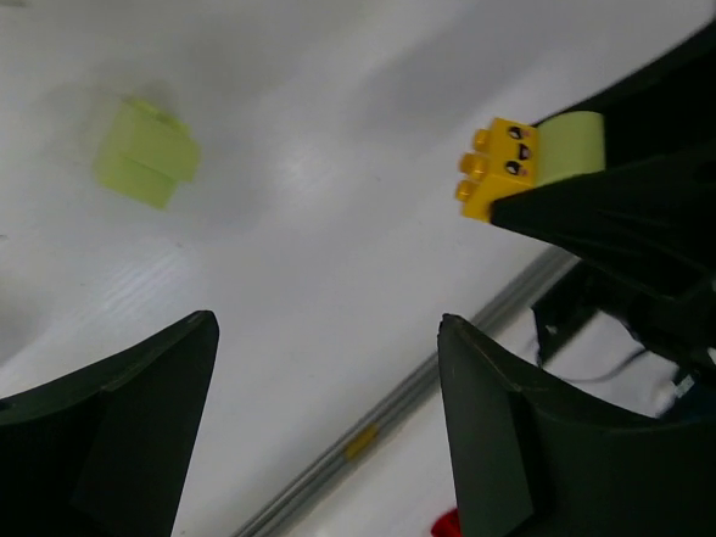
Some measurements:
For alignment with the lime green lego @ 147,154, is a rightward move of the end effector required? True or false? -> False.
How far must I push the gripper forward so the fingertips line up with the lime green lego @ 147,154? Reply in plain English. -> Projected onto the approach axis, the distance from the fingertips to the lime green lego @ 147,154 comes to 3.6 inches.
